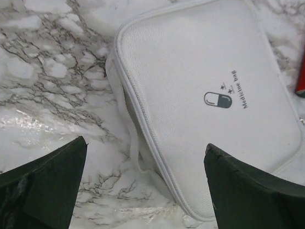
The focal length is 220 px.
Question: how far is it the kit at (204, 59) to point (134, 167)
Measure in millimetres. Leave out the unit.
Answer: 177

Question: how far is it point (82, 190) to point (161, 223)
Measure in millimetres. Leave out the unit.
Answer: 128

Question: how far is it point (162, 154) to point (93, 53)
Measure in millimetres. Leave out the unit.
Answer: 180

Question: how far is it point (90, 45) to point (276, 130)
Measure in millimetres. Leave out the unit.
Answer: 283

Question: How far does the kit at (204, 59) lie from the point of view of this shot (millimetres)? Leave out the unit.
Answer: 266

